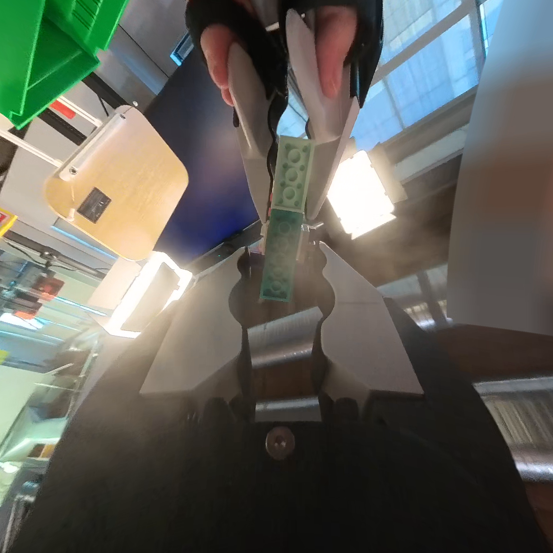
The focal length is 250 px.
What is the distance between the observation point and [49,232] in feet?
14.71

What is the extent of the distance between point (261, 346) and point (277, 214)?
2533mm

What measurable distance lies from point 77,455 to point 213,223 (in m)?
2.10

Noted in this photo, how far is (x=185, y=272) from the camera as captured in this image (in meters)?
0.68

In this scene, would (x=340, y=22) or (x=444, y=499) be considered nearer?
(x=444, y=499)

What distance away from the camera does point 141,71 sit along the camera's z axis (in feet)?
7.14

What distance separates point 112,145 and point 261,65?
0.59 metres

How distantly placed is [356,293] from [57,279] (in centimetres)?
643.1

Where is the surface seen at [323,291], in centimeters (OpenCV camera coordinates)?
(2.0, 0.6, 10.1)

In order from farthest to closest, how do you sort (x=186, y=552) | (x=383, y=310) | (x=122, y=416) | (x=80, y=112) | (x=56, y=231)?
(x=56, y=231) → (x=80, y=112) → (x=383, y=310) → (x=122, y=416) → (x=186, y=552)

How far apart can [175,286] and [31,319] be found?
6441 millimetres

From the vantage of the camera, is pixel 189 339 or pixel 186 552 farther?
pixel 189 339

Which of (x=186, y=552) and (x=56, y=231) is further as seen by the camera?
(x=56, y=231)

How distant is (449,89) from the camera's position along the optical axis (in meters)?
2.42

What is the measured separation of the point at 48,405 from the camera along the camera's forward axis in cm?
499.5

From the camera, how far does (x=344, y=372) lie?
68mm

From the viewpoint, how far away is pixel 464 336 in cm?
204.3

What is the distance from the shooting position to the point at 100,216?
546 mm

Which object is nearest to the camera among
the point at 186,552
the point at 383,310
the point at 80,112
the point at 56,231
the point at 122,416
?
the point at 186,552

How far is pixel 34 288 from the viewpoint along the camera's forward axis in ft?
15.81

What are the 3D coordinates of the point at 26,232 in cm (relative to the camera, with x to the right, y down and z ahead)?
(-412.4, -73.7, 426.8)

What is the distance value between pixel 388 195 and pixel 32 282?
6.25 meters

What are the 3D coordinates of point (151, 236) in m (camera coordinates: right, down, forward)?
(-0.319, -0.104, 0.653)
